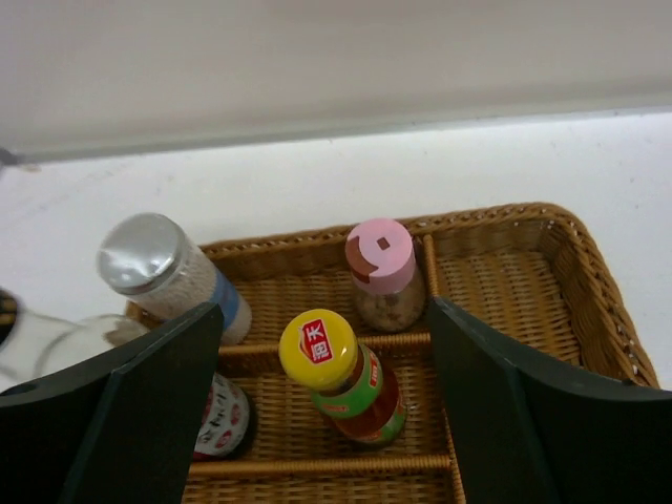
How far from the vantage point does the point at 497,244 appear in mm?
369

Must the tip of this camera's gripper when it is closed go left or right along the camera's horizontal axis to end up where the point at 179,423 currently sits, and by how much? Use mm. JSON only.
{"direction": "left", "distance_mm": 37}

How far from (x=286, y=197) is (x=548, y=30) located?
317 mm

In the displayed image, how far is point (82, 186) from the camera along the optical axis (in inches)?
22.03

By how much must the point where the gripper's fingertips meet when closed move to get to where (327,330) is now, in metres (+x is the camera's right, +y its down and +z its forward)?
(0.000, 0.013, 0.028)

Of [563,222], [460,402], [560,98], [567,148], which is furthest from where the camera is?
[560,98]

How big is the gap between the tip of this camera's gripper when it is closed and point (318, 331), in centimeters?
3.1

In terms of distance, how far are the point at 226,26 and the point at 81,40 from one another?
17.7 centimetres

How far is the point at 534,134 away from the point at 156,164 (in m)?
0.471

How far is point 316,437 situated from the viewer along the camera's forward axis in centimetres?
33.4

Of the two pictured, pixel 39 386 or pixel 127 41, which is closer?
pixel 39 386

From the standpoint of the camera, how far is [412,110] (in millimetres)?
506

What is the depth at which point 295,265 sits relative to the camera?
393 mm

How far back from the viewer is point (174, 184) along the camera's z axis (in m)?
0.525

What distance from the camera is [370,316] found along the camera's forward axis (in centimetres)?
34.0

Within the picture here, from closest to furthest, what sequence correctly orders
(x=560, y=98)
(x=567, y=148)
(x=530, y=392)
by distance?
(x=530, y=392) < (x=567, y=148) < (x=560, y=98)

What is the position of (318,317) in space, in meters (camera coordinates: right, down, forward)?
(-0.008, 0.027, 0.181)

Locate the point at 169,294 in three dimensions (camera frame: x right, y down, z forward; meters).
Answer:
(-0.114, 0.026, 0.279)

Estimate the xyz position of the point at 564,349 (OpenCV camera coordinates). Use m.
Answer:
(0.181, 0.075, 0.327)

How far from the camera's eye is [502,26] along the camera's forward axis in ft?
1.318

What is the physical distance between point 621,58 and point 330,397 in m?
0.457

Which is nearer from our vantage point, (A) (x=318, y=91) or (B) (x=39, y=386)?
(B) (x=39, y=386)

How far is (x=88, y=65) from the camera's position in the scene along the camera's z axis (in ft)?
1.623

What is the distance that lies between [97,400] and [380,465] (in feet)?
0.773

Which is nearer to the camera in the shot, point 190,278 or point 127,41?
point 190,278

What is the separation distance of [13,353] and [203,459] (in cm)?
18.4

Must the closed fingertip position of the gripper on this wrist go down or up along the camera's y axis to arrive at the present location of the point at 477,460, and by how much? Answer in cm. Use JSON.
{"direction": "down", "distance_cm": 3.1}
